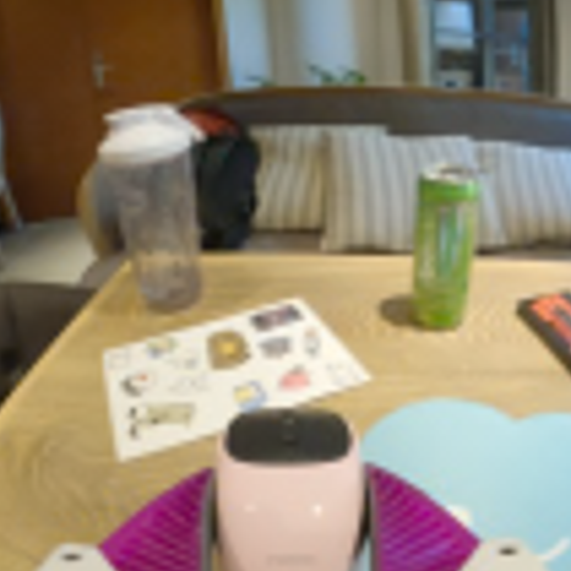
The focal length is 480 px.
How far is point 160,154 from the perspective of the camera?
0.43m

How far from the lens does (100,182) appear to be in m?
1.24

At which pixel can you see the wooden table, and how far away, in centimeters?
[133, 459], 33.3 centimeters

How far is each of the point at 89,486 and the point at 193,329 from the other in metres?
0.21

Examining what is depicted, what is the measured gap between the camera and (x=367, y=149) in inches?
51.11

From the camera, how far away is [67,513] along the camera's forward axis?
0.934 ft

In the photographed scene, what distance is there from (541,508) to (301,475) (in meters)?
0.23

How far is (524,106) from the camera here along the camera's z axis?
52.11 inches

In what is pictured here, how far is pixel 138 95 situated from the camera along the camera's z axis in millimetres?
2928

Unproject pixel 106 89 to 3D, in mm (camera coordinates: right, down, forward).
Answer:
(-1226, -1351, 2912)

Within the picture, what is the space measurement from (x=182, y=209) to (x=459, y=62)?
2.42 m

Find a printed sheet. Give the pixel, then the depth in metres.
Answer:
(220,367), 0.425 metres

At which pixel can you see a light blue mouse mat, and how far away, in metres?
(541, 481), 0.277 metres

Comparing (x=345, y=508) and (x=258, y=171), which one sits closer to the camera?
(x=345, y=508)

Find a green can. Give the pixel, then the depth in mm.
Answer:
[448,231], 401 mm

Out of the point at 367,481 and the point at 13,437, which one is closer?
the point at 367,481

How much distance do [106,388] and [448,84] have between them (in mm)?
2589

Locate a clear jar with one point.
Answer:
(160, 214)

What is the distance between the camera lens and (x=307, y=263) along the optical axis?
593 millimetres

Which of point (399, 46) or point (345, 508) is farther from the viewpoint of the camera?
point (399, 46)

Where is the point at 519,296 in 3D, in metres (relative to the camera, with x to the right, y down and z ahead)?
(0.265, 0.011, 0.494)

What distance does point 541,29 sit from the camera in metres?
2.19

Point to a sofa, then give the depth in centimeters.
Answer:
(546,127), 131.5 centimeters
